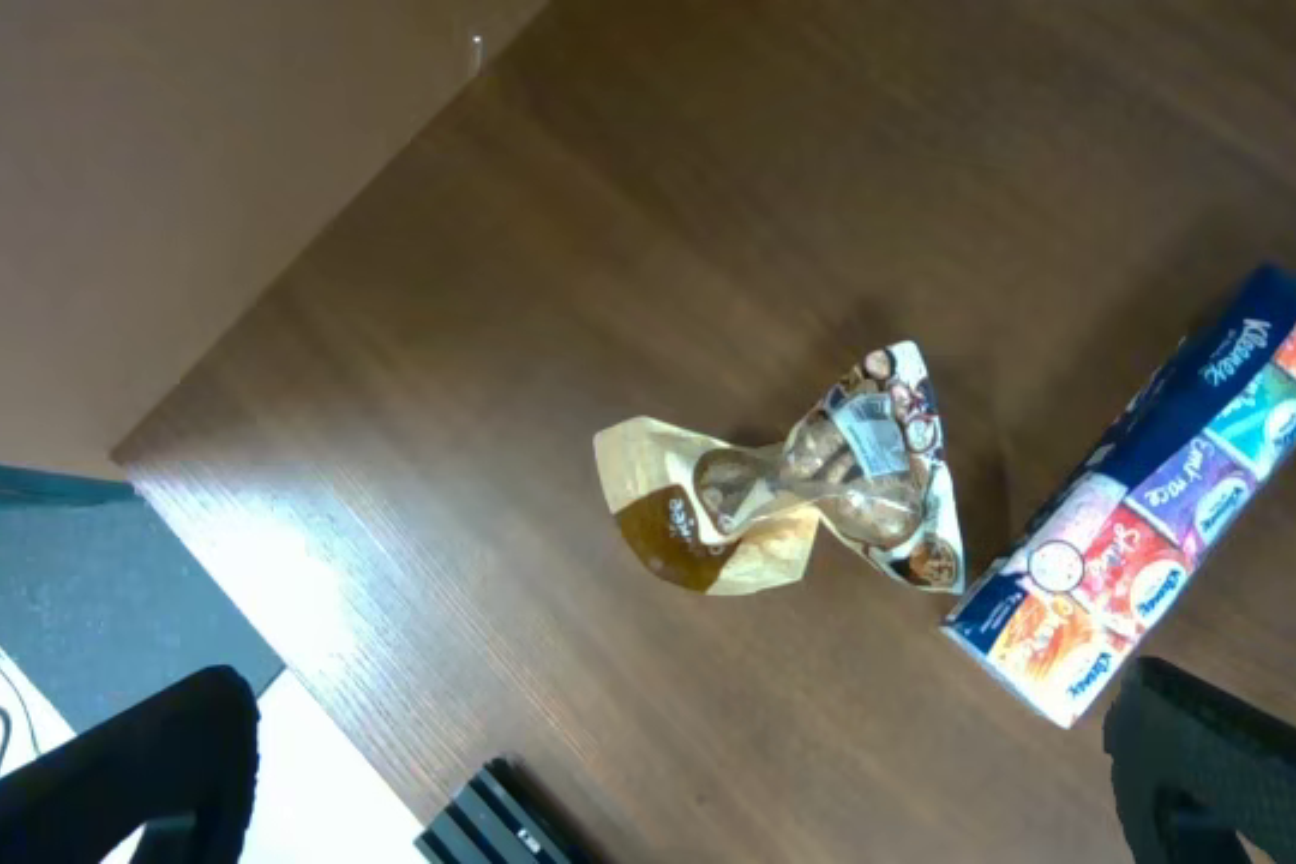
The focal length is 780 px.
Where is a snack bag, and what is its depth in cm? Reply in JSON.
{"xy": [721, 505], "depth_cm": 44.3}
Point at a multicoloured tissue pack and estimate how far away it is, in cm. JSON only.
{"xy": [1066, 601], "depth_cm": 39.6}
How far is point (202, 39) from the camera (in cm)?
41.9
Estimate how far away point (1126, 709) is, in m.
0.08
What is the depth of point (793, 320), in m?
0.51
